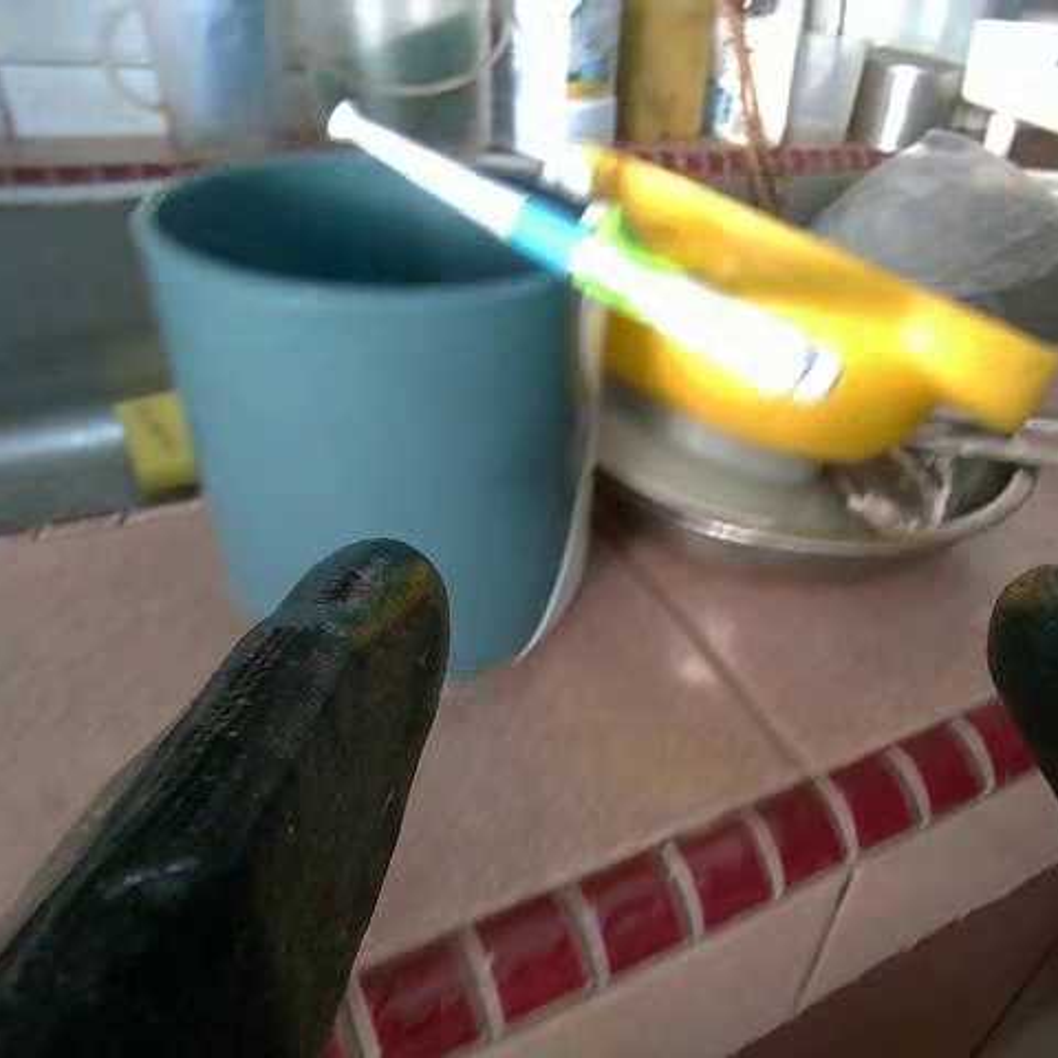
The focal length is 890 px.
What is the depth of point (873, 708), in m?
0.201
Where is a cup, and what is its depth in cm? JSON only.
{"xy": [369, 397], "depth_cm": 13.2}
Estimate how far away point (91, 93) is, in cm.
49.2
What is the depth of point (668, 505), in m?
0.208
